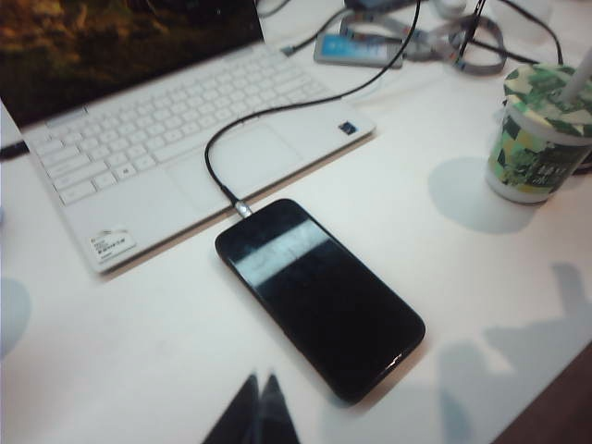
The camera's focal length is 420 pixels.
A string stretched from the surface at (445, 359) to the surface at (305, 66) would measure 37.8 cm.
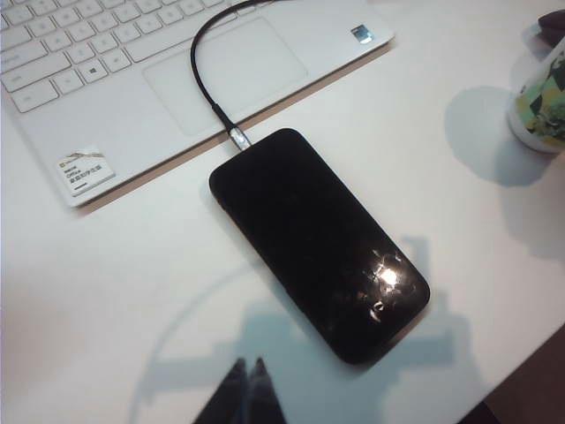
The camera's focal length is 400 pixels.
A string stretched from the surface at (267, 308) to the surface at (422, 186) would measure 15.2 cm.
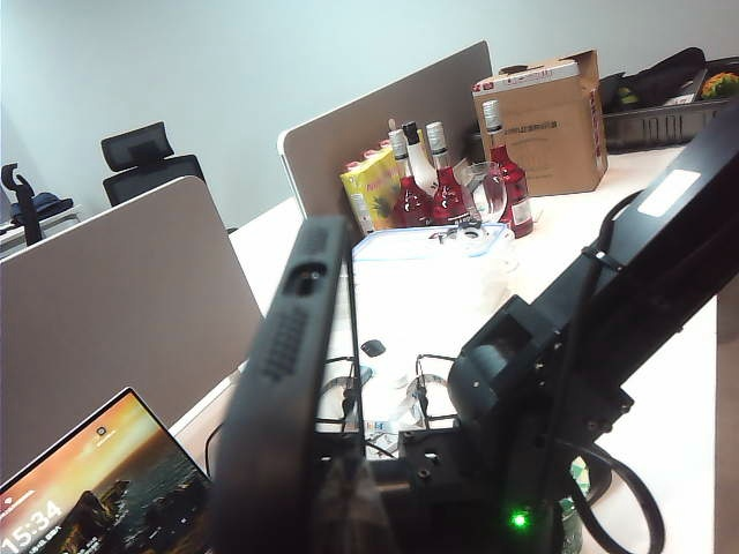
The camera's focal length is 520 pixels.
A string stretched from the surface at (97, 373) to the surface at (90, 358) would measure 2.3 cm.
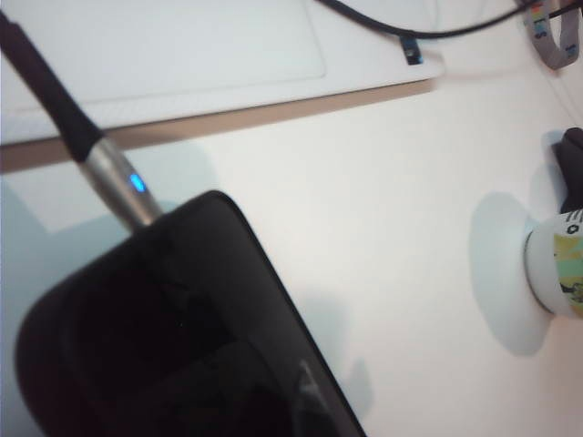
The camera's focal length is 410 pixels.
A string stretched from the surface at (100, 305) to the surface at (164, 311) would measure 1.4 cm.
